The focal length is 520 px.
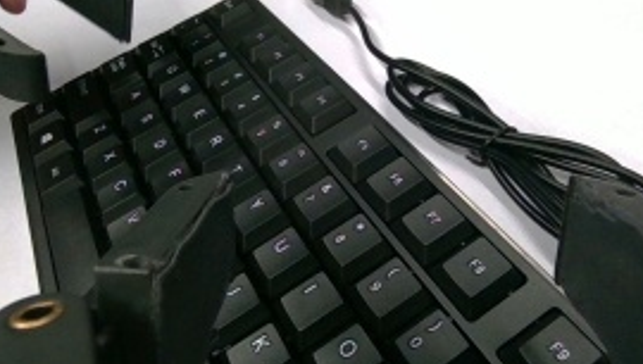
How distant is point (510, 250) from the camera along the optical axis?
0.452ft

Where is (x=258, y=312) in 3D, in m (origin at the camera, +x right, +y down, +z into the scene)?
(-0.017, 0.036, 0.145)

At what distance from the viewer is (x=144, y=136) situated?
206 mm

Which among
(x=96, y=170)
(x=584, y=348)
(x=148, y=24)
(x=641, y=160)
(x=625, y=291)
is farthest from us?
(x=148, y=24)

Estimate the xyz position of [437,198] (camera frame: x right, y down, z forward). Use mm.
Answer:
(34, 5, 151)

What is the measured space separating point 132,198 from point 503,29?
0.563ft

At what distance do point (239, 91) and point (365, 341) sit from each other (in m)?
0.117

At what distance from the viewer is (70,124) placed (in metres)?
0.229

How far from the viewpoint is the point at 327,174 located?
0.564 feet

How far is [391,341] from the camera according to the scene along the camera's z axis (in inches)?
5.15

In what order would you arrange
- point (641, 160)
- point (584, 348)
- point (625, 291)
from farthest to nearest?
point (641, 160), point (584, 348), point (625, 291)

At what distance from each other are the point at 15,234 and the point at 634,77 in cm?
25.2

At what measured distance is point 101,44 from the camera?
29.4 cm

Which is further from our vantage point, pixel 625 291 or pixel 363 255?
pixel 363 255

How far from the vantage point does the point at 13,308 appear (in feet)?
0.212

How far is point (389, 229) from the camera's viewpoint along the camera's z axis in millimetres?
154

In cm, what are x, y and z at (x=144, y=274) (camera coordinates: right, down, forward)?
(-2.1, 1.1, 6.4)

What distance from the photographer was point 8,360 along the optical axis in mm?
56

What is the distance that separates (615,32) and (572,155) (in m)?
0.086

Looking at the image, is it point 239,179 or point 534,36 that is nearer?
point 239,179

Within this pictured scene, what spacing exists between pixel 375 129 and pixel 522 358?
8.7 cm

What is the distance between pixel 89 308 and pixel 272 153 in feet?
0.400

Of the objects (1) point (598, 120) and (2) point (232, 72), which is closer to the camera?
(1) point (598, 120)
